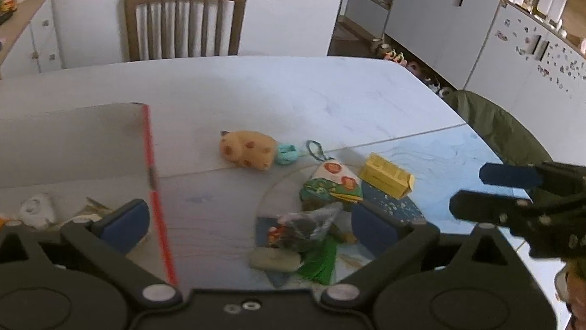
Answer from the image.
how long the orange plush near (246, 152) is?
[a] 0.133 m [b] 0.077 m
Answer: b
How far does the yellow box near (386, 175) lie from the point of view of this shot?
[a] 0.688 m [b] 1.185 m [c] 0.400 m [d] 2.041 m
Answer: c
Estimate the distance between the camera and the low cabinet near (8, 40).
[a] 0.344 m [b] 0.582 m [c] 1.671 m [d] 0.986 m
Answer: b
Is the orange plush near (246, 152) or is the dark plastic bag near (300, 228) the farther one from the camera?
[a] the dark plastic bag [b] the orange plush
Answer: b
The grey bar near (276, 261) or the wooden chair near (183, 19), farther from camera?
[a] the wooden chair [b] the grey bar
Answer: a
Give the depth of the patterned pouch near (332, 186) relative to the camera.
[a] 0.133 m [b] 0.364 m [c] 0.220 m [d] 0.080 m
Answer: b
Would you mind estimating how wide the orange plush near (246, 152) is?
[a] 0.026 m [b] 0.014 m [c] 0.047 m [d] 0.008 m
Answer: c
